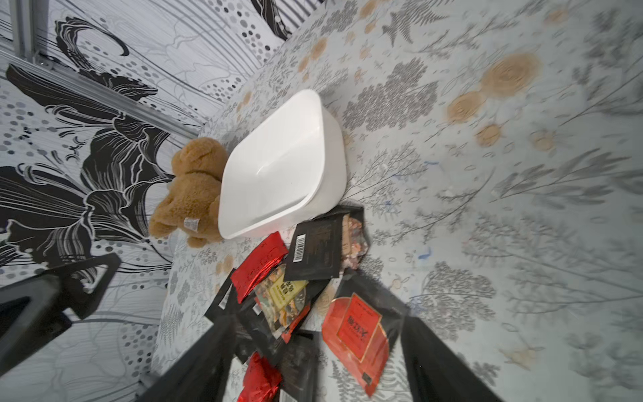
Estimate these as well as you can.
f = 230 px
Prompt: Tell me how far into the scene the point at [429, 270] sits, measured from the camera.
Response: 0.212 meters.

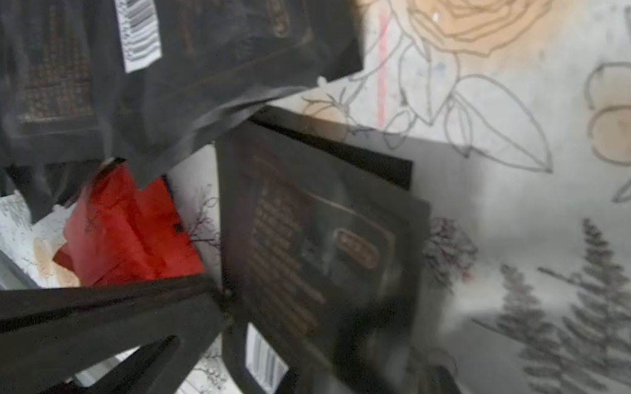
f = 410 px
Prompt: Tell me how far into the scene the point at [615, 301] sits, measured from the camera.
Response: 0.075 meters.

